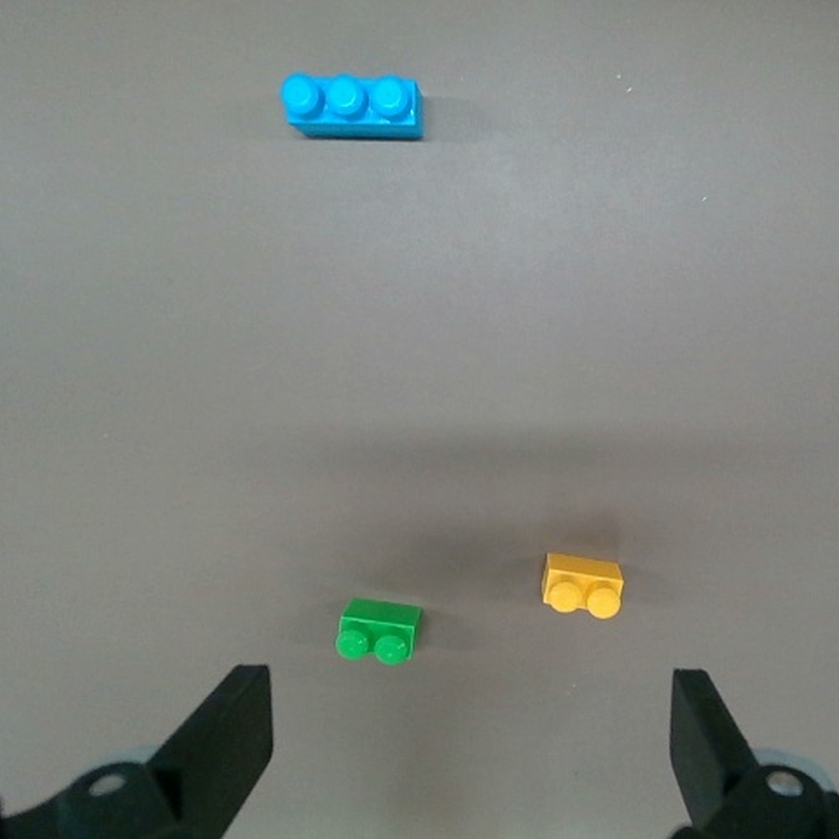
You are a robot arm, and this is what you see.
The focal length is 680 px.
Say the depth of the yellow block.
(A) 78.0 cm
(B) 39.7 cm
(C) 55.6 cm
Answer: (C) 55.6 cm
how much left or right till im lined up with the yellow block
(A) 6.3 cm to the left
(B) 6.3 cm to the right
Answer: (B) 6.3 cm to the right
